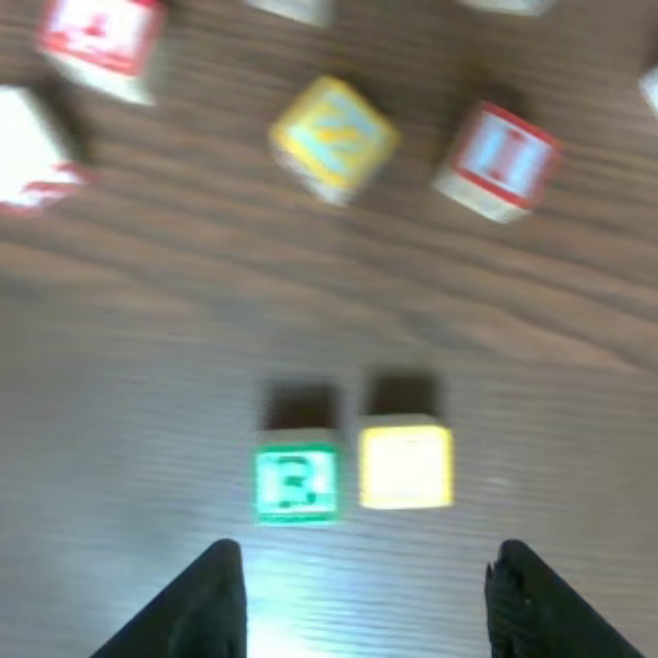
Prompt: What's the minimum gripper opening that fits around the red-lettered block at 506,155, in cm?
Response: About 3.5 cm.

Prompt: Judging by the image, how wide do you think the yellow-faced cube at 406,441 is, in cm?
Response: About 3.3 cm.

